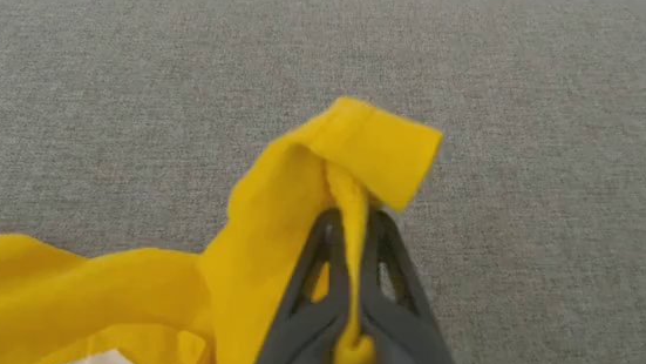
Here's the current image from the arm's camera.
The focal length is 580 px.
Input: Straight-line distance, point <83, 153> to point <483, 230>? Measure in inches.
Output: 5.4
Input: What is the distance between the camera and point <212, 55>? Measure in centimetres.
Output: 23.5
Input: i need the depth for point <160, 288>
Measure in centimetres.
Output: 15.9
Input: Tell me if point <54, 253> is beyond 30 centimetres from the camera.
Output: no
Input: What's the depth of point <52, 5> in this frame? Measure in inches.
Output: 10.1
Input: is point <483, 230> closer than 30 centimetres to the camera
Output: yes
